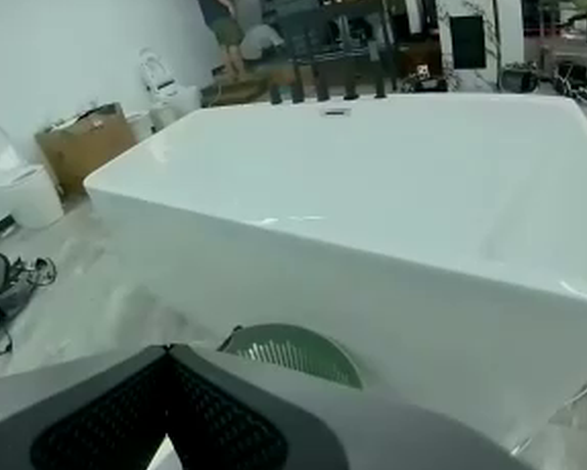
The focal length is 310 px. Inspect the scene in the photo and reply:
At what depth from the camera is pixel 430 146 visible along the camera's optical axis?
2.374 ft

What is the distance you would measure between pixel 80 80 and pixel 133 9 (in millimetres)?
1182

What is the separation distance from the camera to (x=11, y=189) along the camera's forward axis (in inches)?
64.24

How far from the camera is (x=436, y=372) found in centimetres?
57.1

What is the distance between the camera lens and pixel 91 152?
76.07 inches

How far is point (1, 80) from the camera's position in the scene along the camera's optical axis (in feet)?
5.330

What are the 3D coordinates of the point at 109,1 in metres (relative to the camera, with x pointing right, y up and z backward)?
(-1.796, 2.582, -2.360)

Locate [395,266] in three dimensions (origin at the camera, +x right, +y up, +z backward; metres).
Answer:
(0.147, -0.046, -0.470)

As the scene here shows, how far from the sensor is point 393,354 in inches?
23.75

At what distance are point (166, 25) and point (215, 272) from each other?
12.458 feet

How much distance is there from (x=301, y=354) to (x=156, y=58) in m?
3.546

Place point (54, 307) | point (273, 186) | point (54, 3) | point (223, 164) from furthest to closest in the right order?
point (54, 3), point (54, 307), point (223, 164), point (273, 186)

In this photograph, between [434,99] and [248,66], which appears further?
[248,66]

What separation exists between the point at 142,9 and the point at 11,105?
199.3 cm

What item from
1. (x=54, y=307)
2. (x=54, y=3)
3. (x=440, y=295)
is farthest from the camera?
(x=54, y=3)

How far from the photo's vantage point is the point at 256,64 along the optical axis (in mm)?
3729

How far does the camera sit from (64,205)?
2.119 m

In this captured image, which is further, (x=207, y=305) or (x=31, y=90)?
(x=31, y=90)

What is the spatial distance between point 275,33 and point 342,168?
4.067 meters

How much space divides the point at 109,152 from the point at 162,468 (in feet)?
7.294

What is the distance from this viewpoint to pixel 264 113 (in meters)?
1.123

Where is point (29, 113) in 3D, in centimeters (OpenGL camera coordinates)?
(-229.7, 109.8, -193.6)

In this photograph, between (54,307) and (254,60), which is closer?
(54,307)
